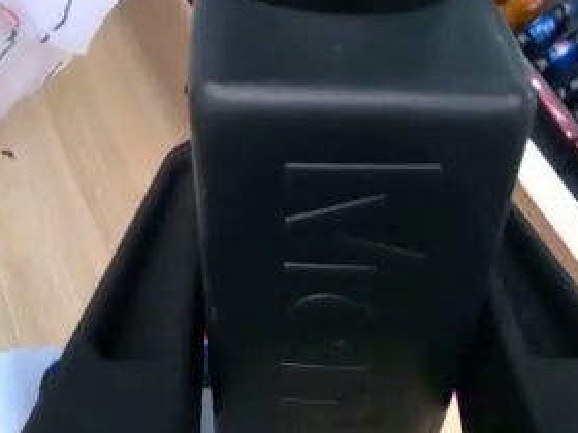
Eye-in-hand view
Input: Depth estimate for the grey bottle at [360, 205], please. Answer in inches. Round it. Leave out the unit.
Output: 3
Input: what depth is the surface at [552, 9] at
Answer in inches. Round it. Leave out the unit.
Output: 69
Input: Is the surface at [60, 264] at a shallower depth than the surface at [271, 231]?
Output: Nope
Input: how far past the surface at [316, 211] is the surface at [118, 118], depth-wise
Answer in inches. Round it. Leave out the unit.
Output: 12
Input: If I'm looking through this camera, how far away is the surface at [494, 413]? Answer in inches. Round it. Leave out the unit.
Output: 3
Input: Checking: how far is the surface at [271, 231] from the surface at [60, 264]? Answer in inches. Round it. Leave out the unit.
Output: 8
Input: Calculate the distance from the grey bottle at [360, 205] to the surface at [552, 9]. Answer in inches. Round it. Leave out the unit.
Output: 75
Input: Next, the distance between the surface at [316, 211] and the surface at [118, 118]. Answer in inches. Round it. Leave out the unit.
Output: 13
